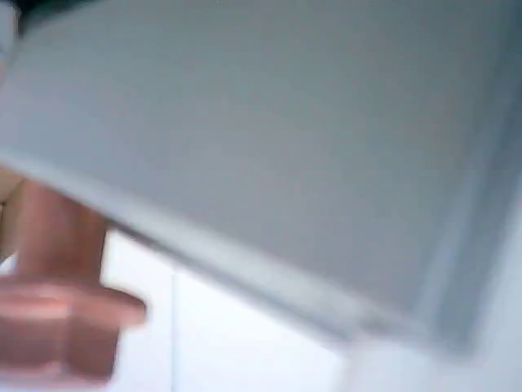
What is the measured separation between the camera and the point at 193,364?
0.938ft

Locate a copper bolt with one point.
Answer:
[58, 302]

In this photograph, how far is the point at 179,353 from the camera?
0.297 m

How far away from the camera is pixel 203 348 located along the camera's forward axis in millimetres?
297

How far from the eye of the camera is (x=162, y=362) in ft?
0.966
